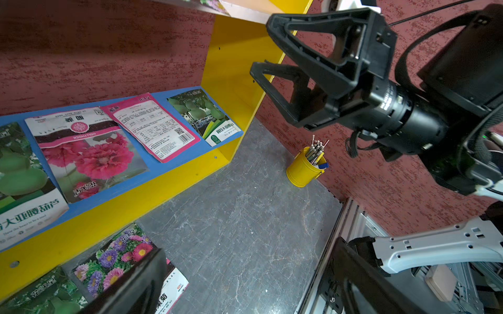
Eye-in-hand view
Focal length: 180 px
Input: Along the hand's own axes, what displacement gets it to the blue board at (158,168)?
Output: 17.1 centimetres to the left, then 8.1 centimetres down, then 22.4 centimetres forward
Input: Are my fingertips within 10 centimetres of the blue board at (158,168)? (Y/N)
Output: N
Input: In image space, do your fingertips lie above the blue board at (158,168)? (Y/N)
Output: N
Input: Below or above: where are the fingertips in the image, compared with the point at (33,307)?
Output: above
